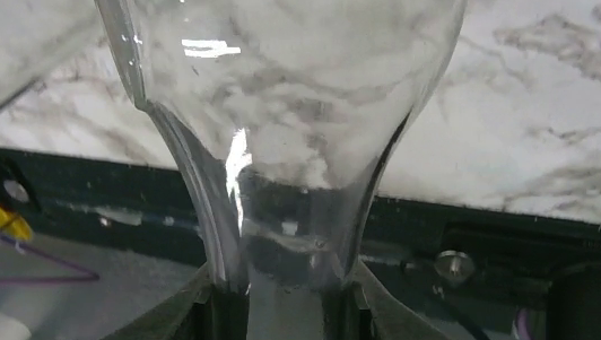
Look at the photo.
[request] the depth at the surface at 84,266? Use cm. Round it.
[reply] Around 57 centimetres.
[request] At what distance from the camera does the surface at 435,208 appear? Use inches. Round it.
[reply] It's about 13 inches away.
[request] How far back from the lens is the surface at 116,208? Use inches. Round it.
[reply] The surface at 116,208 sits about 18 inches away.
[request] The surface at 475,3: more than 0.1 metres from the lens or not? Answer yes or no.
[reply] Yes
